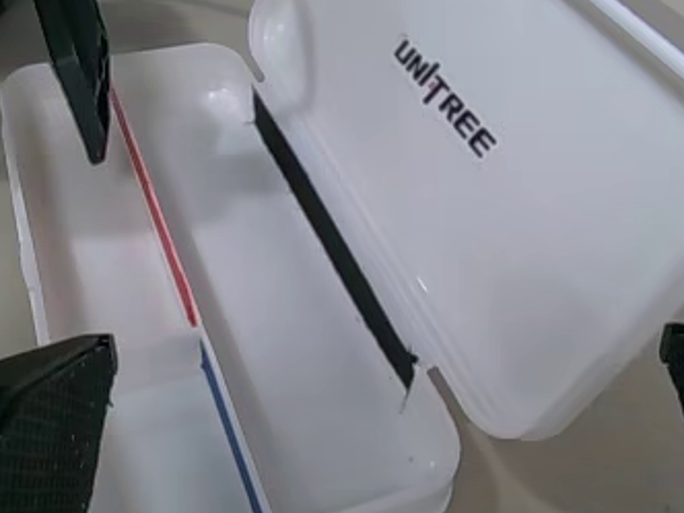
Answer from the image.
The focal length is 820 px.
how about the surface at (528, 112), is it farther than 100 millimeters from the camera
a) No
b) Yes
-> b)
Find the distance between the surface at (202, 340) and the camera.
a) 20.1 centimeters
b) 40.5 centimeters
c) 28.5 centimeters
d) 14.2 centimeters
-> a)
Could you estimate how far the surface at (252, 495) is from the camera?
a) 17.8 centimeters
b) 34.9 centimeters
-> a)
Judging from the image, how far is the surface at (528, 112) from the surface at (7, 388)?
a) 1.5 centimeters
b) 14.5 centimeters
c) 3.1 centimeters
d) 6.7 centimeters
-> b)
